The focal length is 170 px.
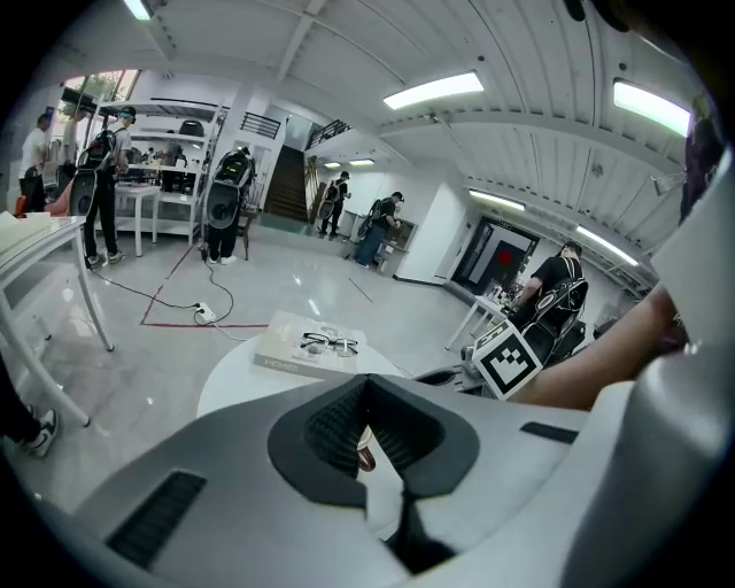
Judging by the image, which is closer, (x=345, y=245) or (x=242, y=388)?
(x=242, y=388)

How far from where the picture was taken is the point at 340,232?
474.3 centimetres

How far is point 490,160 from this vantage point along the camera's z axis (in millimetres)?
2102

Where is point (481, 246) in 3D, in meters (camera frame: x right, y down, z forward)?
(3.711, -1.417, 4.743)

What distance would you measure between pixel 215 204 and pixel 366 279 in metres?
2.519

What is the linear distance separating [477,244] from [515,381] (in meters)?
5.754

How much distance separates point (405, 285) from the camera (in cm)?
387.3

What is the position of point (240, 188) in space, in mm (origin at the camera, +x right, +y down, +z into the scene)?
(-1270, -1060, 1410)

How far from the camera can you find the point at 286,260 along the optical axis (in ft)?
8.477

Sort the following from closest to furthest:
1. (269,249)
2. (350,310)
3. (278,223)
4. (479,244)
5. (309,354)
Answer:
(309,354), (350,310), (269,249), (278,223), (479,244)

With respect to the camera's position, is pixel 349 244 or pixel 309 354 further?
pixel 349 244

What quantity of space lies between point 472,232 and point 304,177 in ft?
18.499

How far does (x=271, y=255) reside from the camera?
2.514m

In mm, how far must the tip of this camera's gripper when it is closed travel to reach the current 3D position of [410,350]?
1878

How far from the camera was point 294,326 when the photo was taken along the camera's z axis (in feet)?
1.453

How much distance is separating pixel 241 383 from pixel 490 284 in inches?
96.97

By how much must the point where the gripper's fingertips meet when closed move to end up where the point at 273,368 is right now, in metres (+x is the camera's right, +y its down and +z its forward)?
(-0.206, 0.117, 0.230)

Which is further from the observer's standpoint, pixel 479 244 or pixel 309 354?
pixel 479 244

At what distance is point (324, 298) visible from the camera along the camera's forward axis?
207.4 centimetres

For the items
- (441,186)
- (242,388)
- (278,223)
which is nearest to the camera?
(242,388)

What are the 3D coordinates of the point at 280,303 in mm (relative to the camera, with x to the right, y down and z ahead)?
(-831, 125, 1636)

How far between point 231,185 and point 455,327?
12.104 ft

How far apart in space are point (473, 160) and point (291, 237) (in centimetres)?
373.0

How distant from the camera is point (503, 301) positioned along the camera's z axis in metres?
2.050

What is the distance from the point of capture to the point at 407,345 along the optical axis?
6.198 feet

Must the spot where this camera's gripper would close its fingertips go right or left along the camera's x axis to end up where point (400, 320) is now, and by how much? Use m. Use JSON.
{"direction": "right", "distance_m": 0.490}

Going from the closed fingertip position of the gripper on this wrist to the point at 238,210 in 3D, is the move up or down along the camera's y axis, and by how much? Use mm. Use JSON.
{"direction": "up", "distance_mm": 940}
